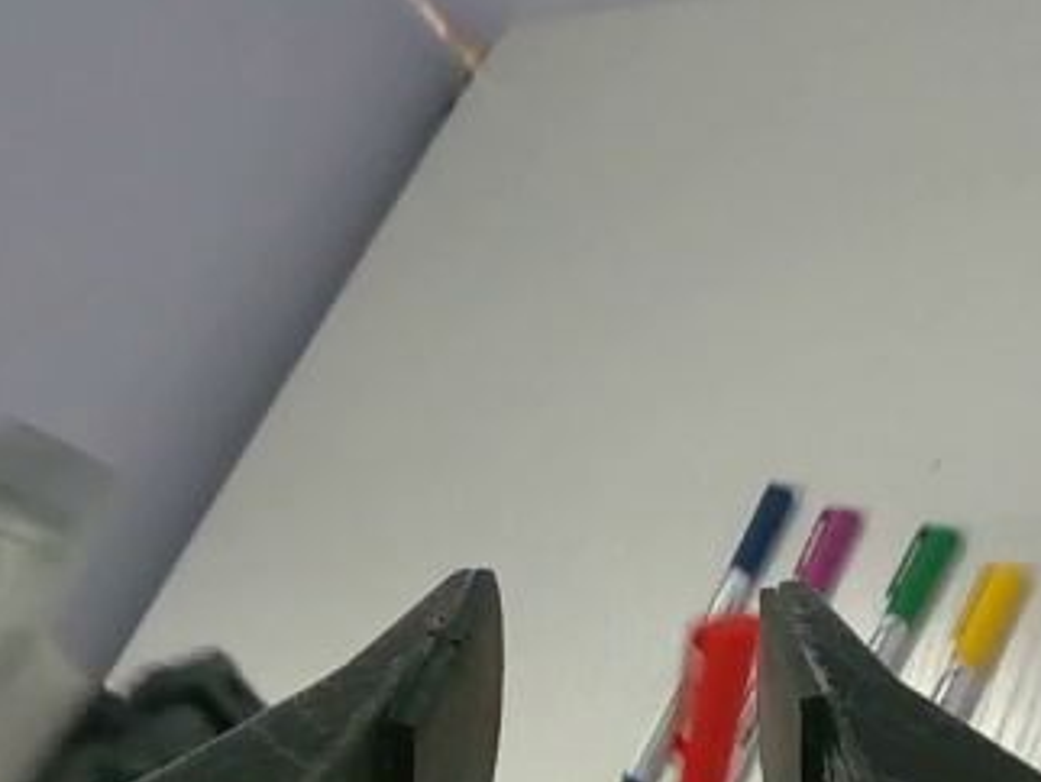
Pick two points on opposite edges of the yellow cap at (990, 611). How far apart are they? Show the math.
Physical size ≈ 4.1 cm
Edge pixels: (965, 665), (1013, 563)
Size in the image = √((1013 - 965)² + (665 - 563)²) = 113 px
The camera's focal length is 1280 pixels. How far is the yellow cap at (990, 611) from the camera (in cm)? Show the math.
Distance = focal length × physical size / size in the image = 1280 × 4.1 / 113 = 46.4 cm
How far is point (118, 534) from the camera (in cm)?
78.6
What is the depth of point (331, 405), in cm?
76.4
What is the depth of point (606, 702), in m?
0.529
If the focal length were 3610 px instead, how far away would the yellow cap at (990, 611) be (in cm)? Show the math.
Distance = focal length × physical size / size in the image = 3610 × 4.1 / 113 = 131.0 cm
